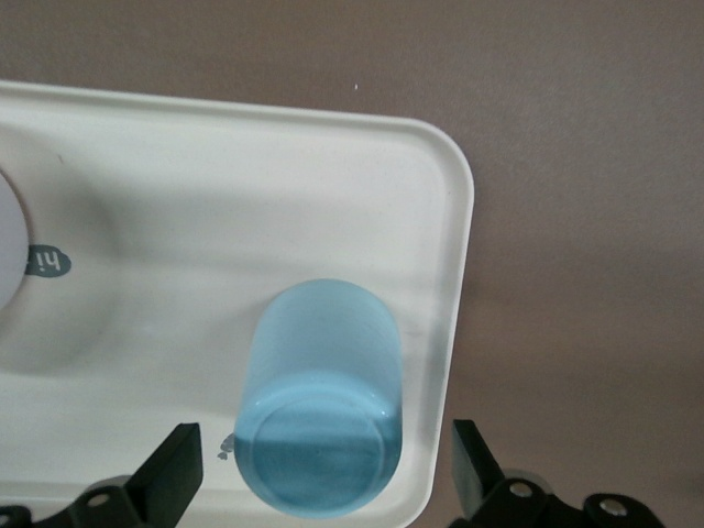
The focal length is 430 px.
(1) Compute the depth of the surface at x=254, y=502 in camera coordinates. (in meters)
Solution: Around 0.232 meters
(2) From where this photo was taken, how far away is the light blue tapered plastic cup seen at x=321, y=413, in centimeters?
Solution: Around 12.9 centimeters
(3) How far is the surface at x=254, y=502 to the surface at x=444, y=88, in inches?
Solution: Around 9.2 inches
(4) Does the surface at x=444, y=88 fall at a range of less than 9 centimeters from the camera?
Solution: No
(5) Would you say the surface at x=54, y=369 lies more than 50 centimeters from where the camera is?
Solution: No
